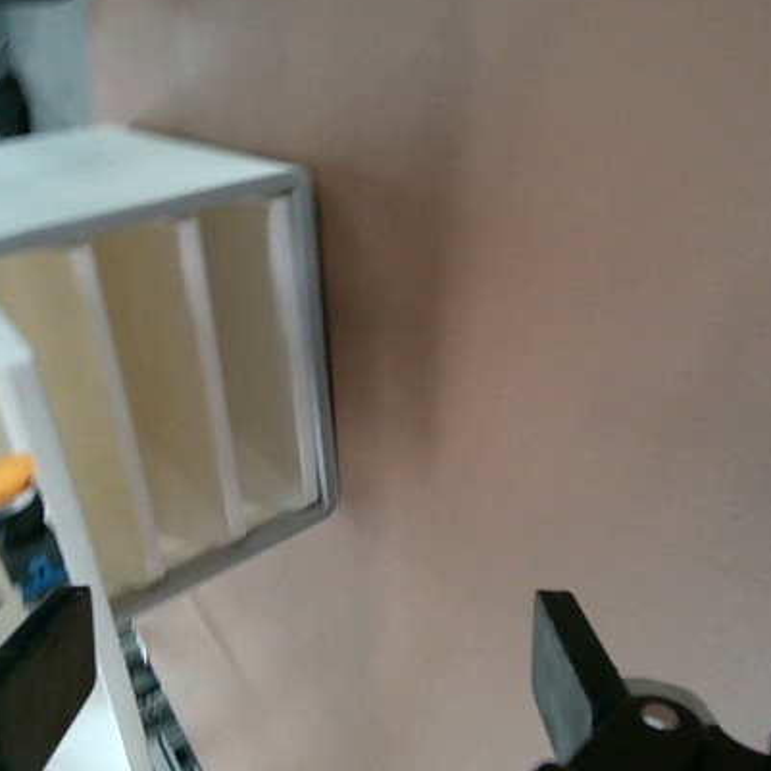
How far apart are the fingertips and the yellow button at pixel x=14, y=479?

20.9 cm.

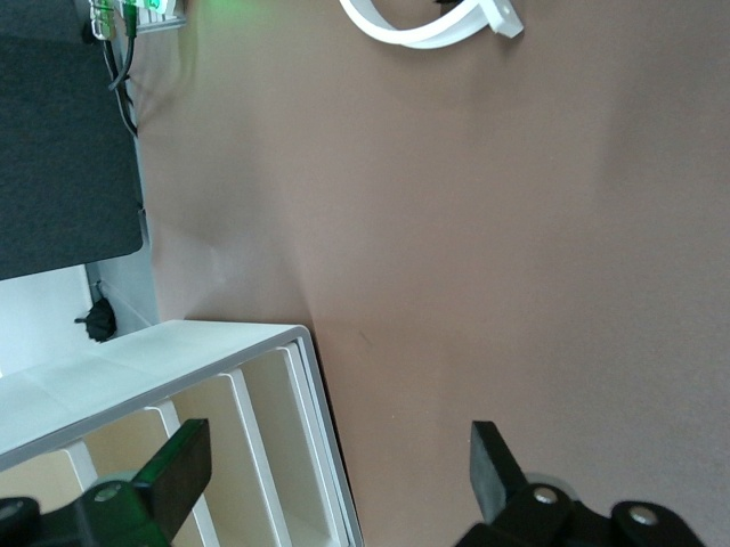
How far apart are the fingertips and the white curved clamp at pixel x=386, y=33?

24.9 cm.

